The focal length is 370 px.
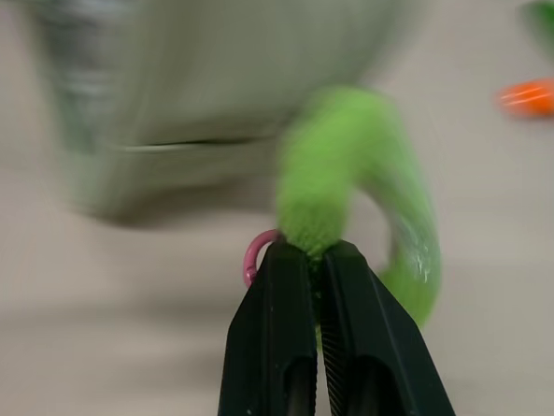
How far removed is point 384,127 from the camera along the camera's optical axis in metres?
0.100

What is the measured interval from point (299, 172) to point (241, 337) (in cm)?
4.1

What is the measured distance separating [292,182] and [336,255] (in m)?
0.020

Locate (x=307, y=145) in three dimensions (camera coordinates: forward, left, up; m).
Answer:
(0.091, -0.008, 0.015)

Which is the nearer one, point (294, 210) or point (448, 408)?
point (448, 408)

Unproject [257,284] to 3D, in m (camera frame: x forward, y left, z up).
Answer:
(0.076, 0.004, -0.016)

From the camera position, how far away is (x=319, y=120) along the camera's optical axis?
9.4 centimetres

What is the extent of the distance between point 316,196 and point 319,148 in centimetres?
1.3

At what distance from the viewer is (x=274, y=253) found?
3.20 inches

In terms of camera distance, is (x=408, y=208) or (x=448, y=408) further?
(x=408, y=208)

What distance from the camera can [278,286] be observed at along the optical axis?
0.071 metres

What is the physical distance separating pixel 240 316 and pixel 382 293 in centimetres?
2.8

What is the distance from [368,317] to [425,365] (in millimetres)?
12

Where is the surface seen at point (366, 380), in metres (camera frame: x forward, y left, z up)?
(0.061, -0.015, -0.029)

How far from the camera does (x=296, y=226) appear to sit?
85 mm

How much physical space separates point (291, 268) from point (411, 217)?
1.76 inches

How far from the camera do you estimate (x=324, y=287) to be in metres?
0.080

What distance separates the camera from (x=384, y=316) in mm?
67

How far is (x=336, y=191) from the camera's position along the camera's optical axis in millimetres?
88

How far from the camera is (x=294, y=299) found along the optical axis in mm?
69
